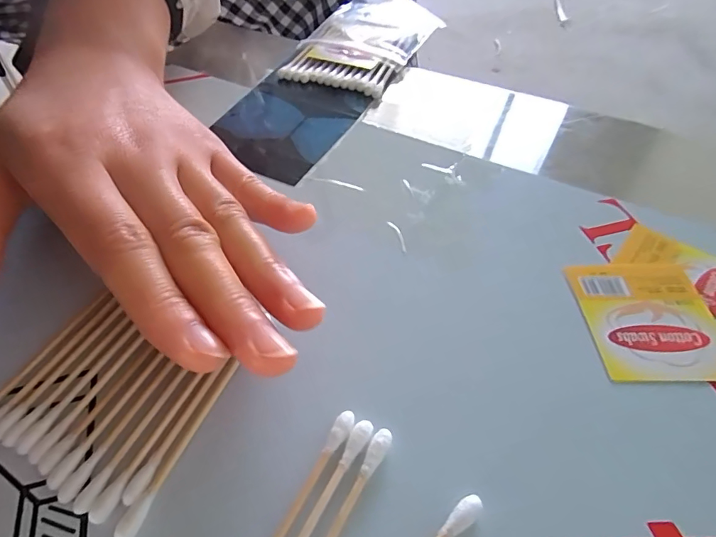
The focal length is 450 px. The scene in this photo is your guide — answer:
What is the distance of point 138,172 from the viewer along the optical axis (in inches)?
5.45

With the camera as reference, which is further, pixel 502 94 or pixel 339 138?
pixel 502 94

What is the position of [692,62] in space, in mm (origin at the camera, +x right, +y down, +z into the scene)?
(802, -503, 1194)

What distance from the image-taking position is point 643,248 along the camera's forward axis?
0.580 feet

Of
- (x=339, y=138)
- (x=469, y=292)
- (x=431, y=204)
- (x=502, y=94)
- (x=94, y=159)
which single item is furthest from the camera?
(x=502, y=94)

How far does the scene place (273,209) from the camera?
0.148 metres

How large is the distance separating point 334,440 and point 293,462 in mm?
13

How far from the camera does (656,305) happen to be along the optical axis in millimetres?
160

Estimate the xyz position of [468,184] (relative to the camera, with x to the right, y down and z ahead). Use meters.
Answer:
(0.045, -0.035, 0.194)

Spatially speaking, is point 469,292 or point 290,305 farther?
point 469,292

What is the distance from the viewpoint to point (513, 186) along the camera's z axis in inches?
7.58

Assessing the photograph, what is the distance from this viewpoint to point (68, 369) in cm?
13.1

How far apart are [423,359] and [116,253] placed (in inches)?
4.04

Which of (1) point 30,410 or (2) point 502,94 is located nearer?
(1) point 30,410

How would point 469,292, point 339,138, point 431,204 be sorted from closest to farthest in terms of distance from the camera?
point 469,292 → point 431,204 → point 339,138

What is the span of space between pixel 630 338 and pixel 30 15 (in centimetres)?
45.4

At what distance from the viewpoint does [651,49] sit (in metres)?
1.290

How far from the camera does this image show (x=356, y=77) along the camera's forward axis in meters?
0.237

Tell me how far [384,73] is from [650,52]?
4.511 ft

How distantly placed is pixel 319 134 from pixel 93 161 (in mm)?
109

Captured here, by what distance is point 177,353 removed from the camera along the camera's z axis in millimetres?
110

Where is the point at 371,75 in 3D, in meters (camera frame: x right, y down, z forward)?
(0.006, -0.103, 0.239)

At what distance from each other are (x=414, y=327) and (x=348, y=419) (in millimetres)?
47
